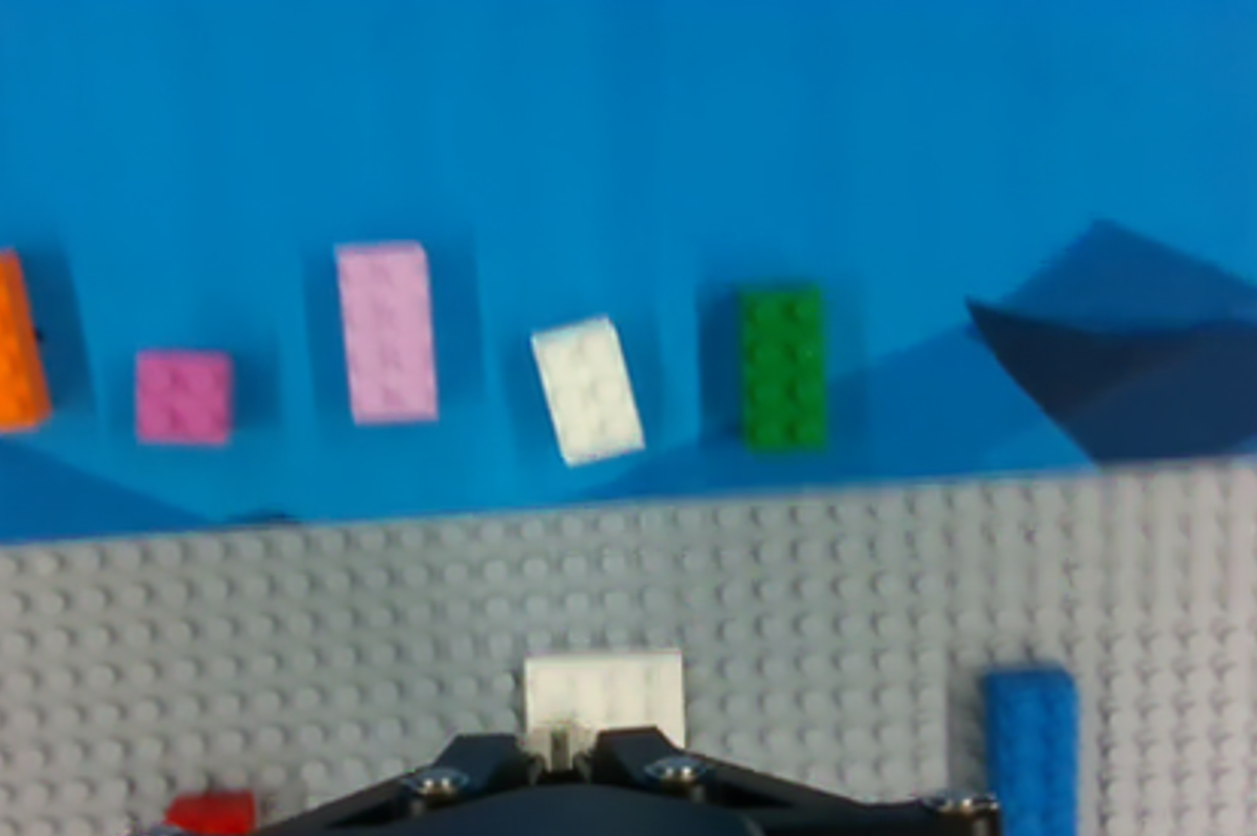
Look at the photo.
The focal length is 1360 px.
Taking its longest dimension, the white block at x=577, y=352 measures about 2.7 centimeters.
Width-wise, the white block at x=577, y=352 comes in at 1.6 centimeters.
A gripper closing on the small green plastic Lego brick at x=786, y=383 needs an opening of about 1.6 centimeters.
